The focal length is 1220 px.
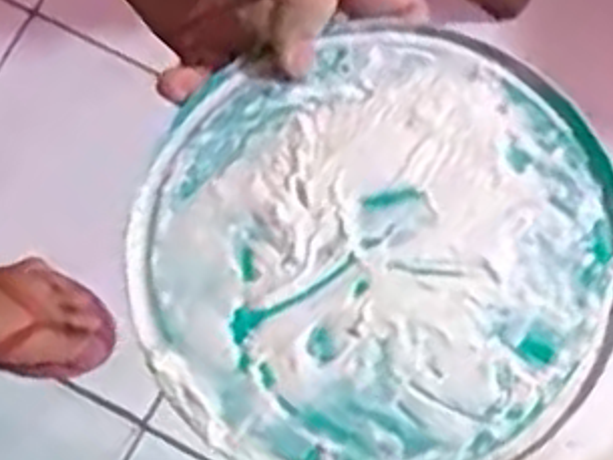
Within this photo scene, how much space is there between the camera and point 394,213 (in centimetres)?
39.3

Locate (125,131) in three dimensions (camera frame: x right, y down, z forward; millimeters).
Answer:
(-170, -93, 1138)

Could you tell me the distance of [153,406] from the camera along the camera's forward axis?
3.478ft

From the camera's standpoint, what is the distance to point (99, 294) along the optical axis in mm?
1083

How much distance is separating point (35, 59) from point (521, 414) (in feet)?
2.81

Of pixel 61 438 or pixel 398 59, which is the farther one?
pixel 61 438

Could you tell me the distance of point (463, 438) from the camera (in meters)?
0.37

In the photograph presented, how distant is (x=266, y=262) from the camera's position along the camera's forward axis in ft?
1.30

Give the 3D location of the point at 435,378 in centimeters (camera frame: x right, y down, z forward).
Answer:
(4.0, 4.6, 37.9)

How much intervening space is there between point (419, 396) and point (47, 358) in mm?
730

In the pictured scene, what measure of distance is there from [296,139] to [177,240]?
52 millimetres

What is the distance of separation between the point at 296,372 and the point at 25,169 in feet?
2.53

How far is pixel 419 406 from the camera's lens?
0.38 m

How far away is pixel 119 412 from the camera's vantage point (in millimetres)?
1064

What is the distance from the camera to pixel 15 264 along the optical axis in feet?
3.50

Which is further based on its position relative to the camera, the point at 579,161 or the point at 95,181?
the point at 95,181

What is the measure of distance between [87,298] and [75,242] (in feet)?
0.18

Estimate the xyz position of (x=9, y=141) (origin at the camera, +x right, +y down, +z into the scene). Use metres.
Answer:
(-0.273, -0.081, 1.110)

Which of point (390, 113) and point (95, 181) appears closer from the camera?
point (390, 113)

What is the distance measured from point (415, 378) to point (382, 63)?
108 mm

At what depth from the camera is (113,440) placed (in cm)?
105.8
